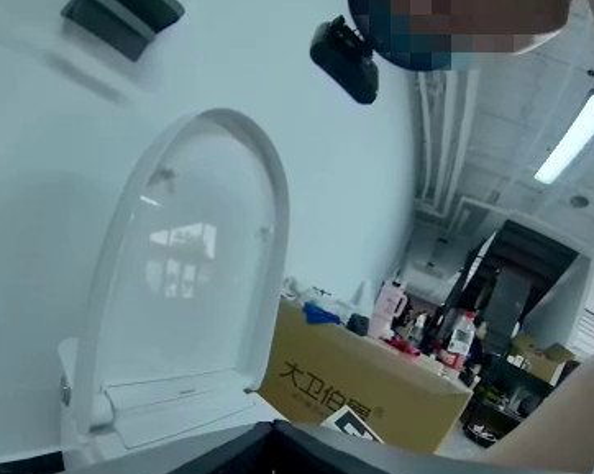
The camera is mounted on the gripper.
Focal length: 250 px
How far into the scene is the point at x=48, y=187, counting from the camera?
0.291 m.
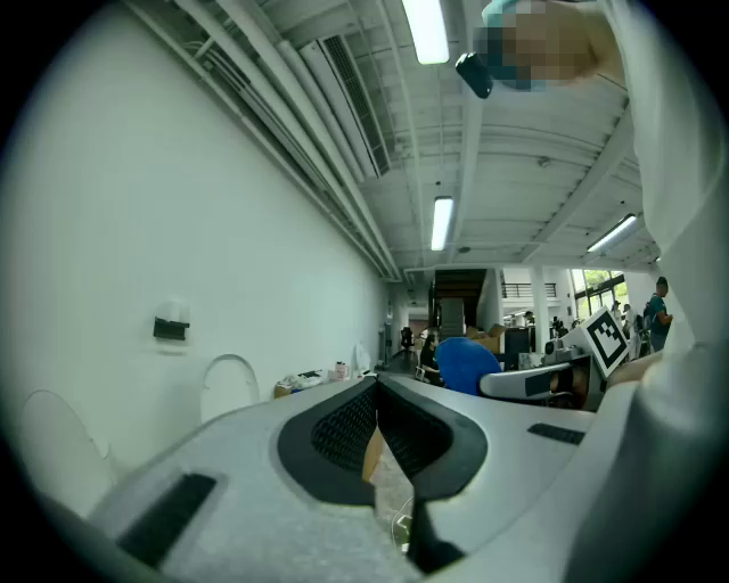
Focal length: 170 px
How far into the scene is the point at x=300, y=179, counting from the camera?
1.347 m.
